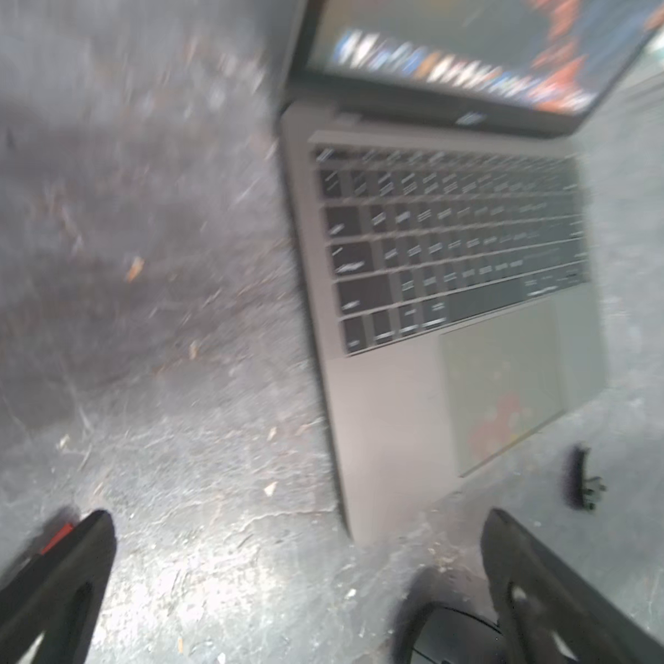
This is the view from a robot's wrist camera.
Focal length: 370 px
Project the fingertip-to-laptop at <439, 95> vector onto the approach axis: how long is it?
0.198 m or so.

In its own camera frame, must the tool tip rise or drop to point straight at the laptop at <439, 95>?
The answer is up.

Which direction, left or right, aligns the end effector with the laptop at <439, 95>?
It's right for the laptop at <439, 95>.

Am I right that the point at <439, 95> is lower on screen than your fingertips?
No.

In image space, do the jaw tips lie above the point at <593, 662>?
Yes.

